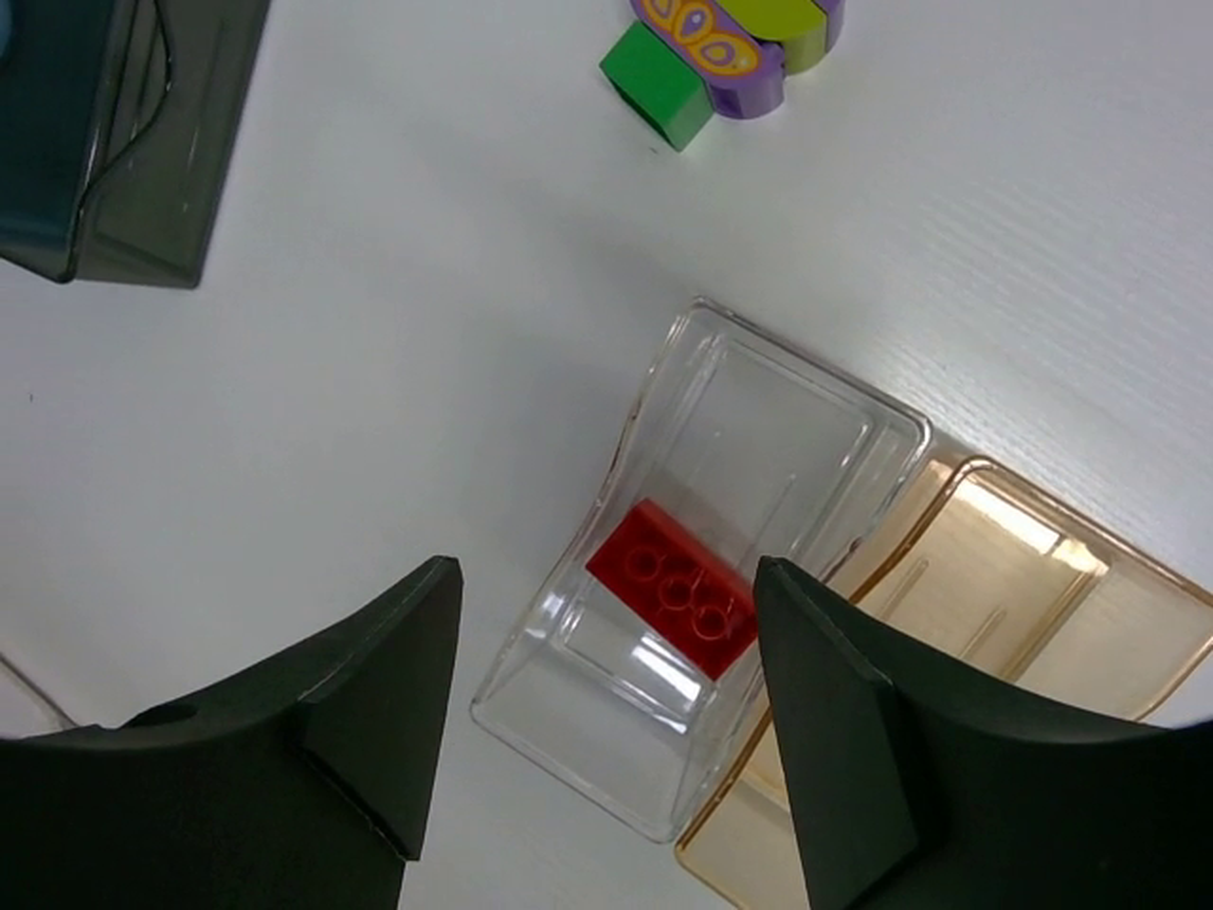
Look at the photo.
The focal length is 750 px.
Input: How far back from the lens is the tan bin in centimetres? Round it. Format: JSON
Output: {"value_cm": 26}
Input: how wide the small green brick is in centimetres? Round it. Format: JSON
Output: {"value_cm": 2}
Input: how long the small green brick in real life
Answer in centimetres. Round it. Format: JSON
Output: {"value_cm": 4}
